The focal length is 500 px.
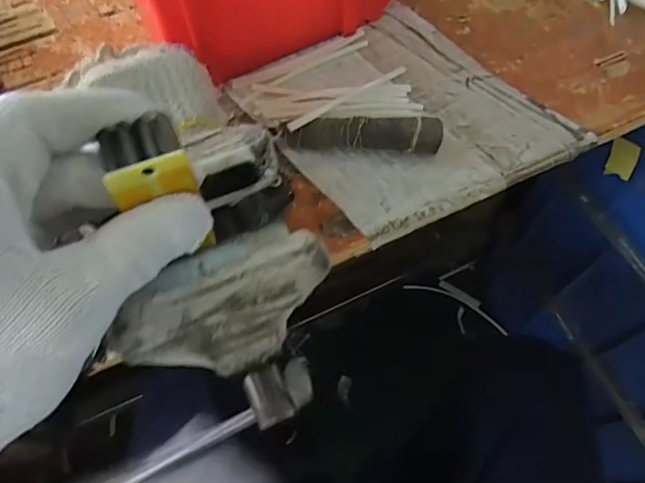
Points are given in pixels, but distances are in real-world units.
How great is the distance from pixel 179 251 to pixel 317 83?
293 mm

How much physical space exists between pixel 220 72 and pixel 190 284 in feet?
0.870

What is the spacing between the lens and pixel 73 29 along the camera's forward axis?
499 millimetres

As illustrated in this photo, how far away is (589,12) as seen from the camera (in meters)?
0.504

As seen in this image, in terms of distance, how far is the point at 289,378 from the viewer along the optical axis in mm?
268

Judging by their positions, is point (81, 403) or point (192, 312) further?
point (81, 403)

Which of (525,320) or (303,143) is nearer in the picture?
(303,143)

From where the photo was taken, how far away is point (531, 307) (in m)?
1.000

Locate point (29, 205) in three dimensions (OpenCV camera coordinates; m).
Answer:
(-0.106, -0.013, 0.183)

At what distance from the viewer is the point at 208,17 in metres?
0.387

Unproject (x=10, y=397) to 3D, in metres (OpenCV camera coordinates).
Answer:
(-0.105, 0.053, 0.170)

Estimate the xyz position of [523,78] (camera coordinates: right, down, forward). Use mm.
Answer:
(183, -149, 461)

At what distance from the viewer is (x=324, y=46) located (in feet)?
1.556

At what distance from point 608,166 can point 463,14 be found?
32.5 cm

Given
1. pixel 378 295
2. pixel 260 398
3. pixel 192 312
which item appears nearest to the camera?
pixel 192 312

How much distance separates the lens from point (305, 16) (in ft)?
1.425

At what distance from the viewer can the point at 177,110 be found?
296 millimetres

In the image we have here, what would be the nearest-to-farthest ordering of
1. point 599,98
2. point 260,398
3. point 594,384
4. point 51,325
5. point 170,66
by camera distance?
1. point 51,325
2. point 260,398
3. point 170,66
4. point 599,98
5. point 594,384

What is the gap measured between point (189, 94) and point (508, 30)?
0.344 m

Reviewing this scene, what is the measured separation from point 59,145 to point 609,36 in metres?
0.509

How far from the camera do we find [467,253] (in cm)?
124.3

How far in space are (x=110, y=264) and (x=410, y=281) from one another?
109.2 centimetres

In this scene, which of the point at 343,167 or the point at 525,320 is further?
the point at 525,320
